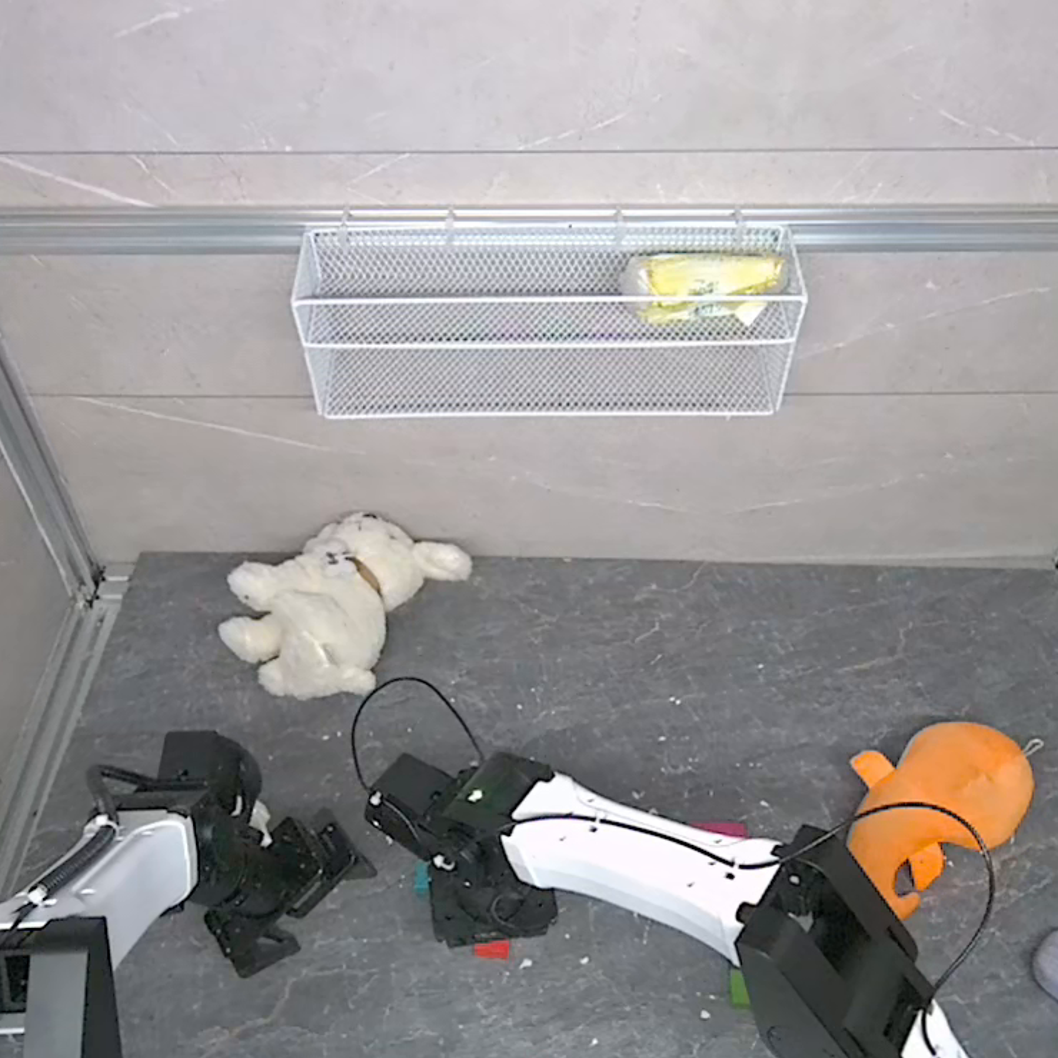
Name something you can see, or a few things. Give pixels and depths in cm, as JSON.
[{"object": "white plush dog", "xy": [312, 628], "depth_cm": 104.3}]
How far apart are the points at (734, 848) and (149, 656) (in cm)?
77.3
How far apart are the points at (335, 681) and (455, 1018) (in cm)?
36.0
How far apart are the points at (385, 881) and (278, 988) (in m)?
0.132
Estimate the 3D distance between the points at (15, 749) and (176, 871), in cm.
58.7
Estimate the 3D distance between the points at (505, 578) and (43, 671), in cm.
54.5
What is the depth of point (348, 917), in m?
0.954
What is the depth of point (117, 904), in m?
0.554
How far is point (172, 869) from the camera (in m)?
0.657
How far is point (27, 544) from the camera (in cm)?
117.9
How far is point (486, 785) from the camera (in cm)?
72.1
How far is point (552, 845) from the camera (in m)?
0.660
